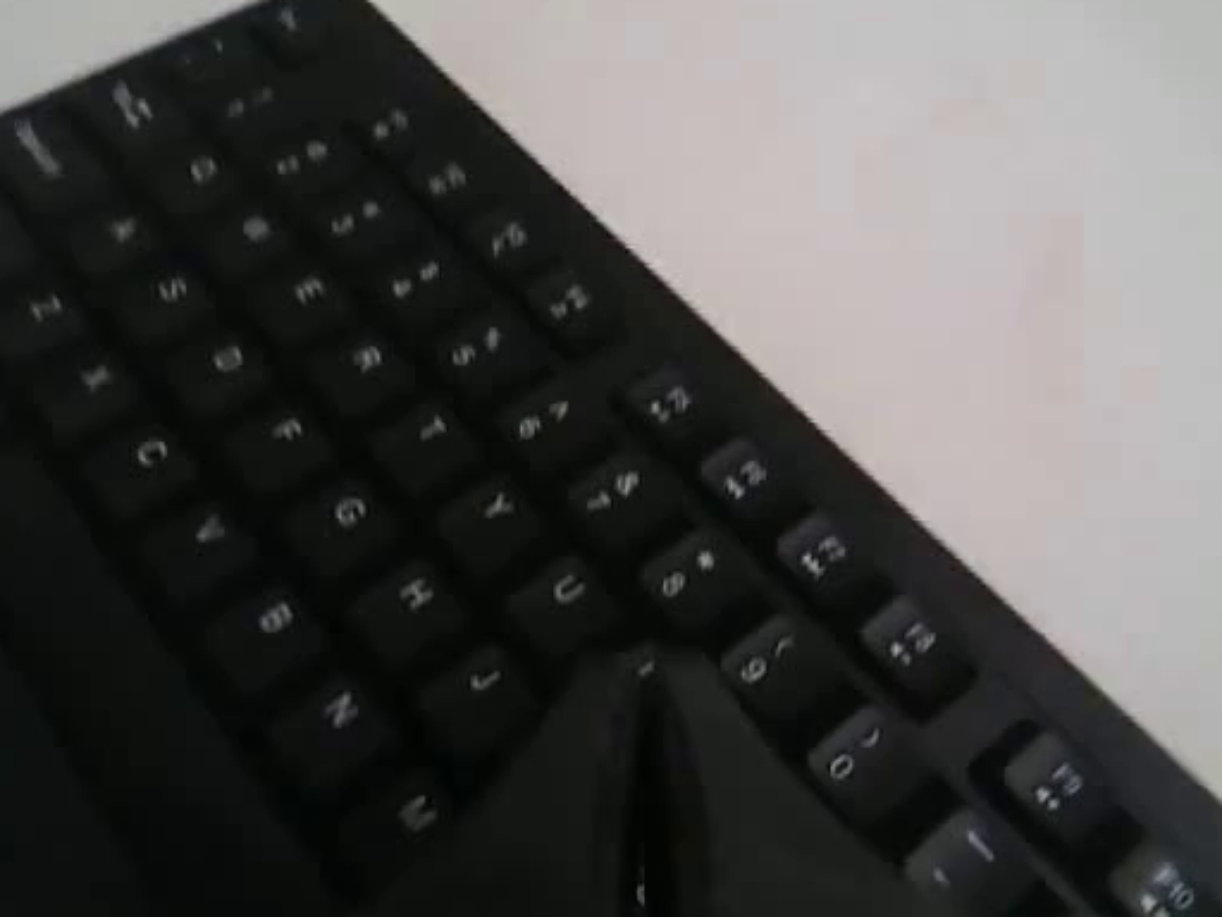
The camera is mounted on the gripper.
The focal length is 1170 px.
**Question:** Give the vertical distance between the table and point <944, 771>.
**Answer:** Roughly 22 millimetres

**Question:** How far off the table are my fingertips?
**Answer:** Roughly 68 millimetres

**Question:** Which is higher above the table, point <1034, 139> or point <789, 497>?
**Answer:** Point <789, 497>

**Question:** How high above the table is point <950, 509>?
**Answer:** Roughly 0 millimetres

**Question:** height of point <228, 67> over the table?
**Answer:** Roughly 18 millimetres

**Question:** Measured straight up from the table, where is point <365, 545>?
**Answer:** Roughly 20 millimetres

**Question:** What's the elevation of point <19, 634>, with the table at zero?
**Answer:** Roughly 17 millimetres

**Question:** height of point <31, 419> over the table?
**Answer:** Roughly 17 millimetres

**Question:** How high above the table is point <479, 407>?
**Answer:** Roughly 20 millimetres

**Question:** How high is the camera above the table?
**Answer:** Roughly 188 millimetres

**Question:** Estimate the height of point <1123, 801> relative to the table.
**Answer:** Roughly 24 millimetres

